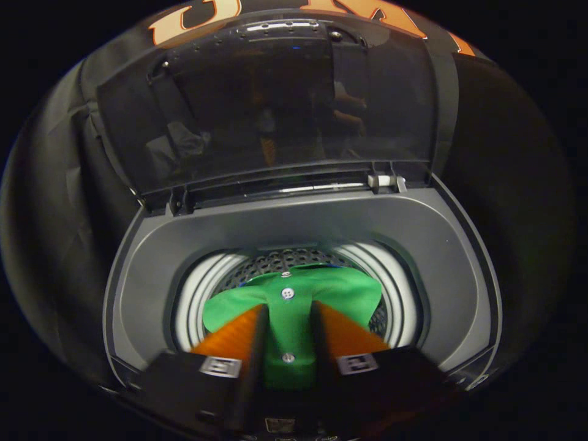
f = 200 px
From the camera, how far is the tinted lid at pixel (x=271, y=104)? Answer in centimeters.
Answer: 14.9 centimeters.
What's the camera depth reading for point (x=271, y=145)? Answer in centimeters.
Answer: 18.1 centimeters.
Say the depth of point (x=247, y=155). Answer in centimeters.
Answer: 18.8 centimeters.
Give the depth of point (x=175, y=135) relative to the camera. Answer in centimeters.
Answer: 16.2 centimeters.
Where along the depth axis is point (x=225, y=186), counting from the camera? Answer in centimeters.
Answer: 20.9 centimeters.
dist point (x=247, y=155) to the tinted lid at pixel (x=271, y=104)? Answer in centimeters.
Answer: 6.5 centimeters.
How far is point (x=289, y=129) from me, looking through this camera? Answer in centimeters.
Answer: 16.9 centimeters.
